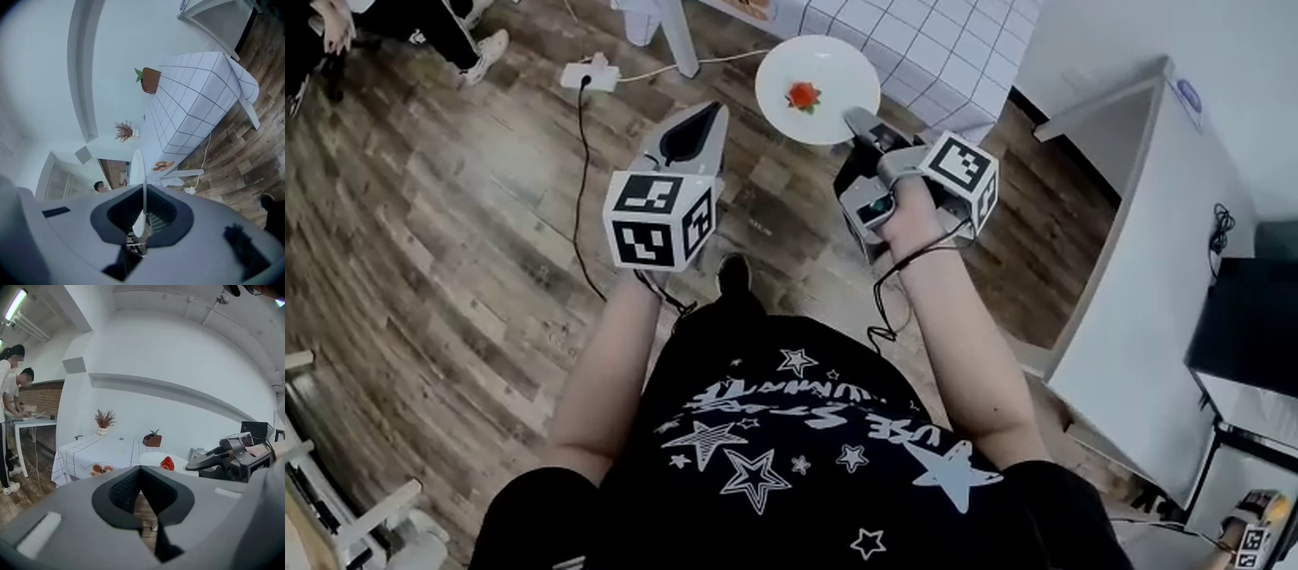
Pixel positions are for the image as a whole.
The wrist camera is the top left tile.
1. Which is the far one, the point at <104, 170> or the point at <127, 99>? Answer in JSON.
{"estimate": "point at <104, 170>"}
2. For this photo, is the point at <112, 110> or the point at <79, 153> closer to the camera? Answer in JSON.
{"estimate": "point at <112, 110>"}
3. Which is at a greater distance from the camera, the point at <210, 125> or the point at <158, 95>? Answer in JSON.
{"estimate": "point at <158, 95>"}
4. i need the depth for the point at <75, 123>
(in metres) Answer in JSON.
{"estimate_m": 0.837}
